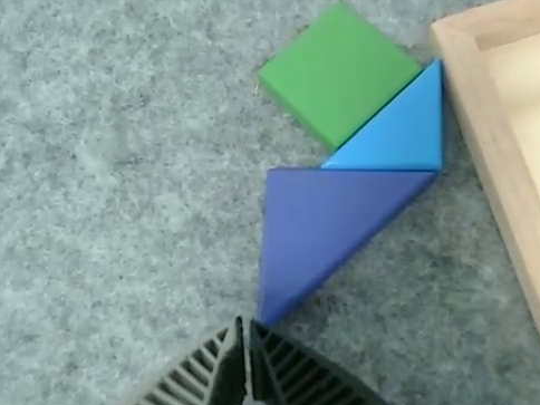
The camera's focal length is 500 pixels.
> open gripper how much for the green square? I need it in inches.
Around 1.4 in
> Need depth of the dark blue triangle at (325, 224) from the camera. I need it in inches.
Around 5.5 in
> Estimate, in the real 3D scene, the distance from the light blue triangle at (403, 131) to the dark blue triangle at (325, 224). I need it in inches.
Around 1.4 in
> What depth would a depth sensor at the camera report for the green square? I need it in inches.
Around 5.9 in
